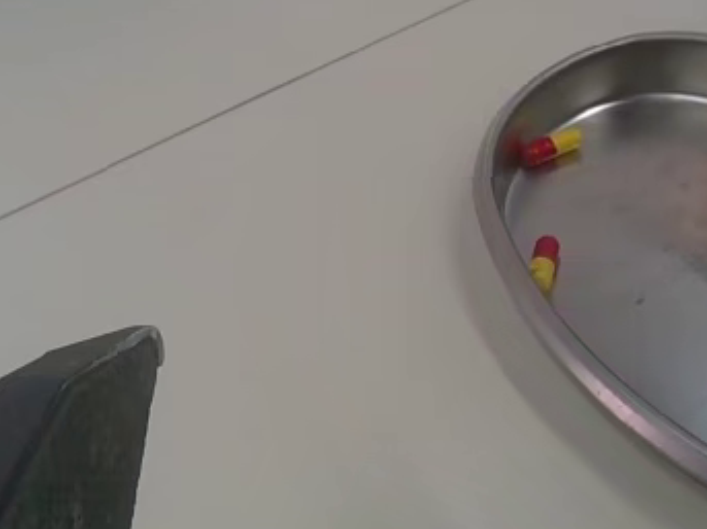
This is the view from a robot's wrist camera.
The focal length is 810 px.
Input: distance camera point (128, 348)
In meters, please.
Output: 0.09
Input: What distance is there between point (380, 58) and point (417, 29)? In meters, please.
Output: 0.02
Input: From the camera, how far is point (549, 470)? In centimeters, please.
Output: 21
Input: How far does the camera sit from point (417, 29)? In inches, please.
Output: 14
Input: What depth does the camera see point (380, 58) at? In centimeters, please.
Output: 34
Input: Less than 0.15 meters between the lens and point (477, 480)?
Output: No.
